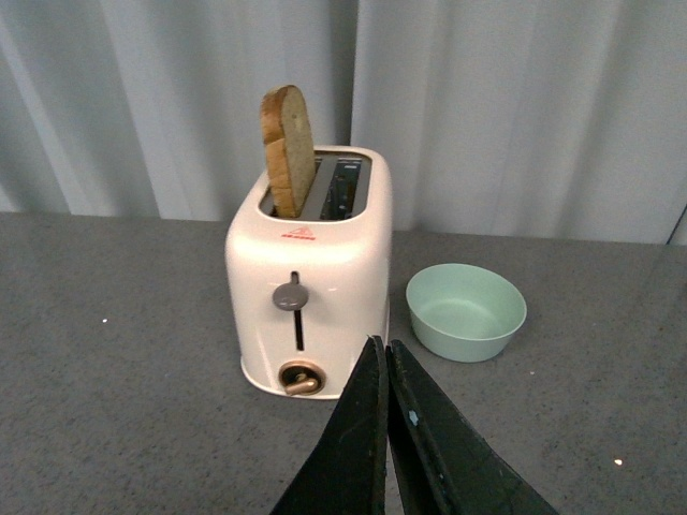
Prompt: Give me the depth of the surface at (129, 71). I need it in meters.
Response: 0.533

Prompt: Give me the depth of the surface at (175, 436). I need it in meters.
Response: 0.351

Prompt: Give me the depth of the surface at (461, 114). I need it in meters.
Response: 0.536

